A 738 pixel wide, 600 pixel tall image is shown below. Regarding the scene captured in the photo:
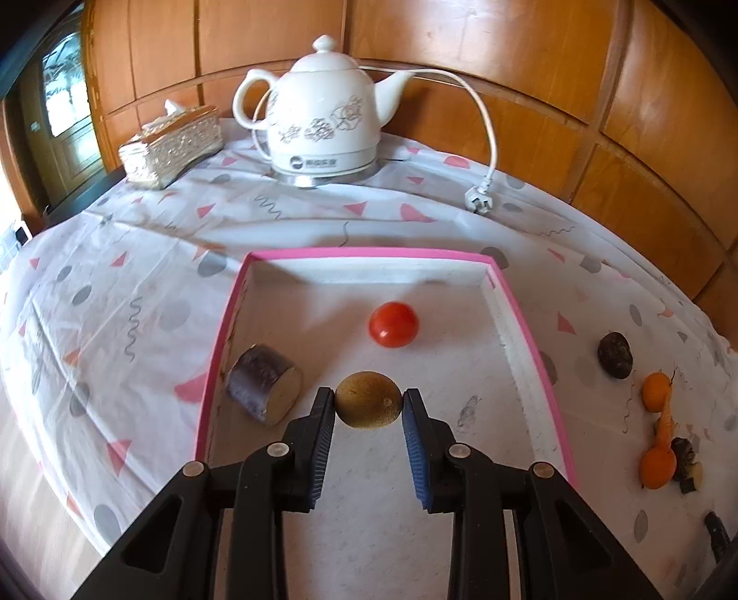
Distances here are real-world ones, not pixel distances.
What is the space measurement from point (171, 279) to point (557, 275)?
1.215ft

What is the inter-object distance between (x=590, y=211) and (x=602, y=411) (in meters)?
0.323

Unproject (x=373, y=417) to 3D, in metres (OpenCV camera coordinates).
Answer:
(0.003, 0.037, 0.105)

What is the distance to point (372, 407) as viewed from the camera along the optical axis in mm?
104

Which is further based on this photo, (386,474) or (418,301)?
(418,301)

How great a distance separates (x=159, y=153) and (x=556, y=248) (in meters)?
0.548

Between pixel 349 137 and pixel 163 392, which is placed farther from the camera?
pixel 349 137

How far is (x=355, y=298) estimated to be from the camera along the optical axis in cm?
19.9

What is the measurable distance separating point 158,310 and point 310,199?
190 mm

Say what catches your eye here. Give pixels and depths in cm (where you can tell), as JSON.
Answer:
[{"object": "dark round fruit", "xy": [615, 354]}, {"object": "patterned tablecloth", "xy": [138, 258], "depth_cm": 22.3}, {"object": "red tomato", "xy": [394, 324], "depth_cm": 16.2}, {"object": "brown kiwi", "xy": [367, 400], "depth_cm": 10.4}, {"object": "carrot", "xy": [664, 423]}, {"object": "tissue box", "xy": [170, 147], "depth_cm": 29.7}]

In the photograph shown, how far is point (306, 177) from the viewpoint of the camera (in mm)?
303

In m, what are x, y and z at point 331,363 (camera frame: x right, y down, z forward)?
(-0.021, 0.024, 0.167)

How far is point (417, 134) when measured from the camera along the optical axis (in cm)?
35.5

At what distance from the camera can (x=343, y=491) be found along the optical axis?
124mm

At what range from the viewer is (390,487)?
0.127 metres

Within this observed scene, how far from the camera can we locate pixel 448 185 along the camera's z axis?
33.3 cm

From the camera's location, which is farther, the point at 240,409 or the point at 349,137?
the point at 349,137

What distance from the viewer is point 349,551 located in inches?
4.09
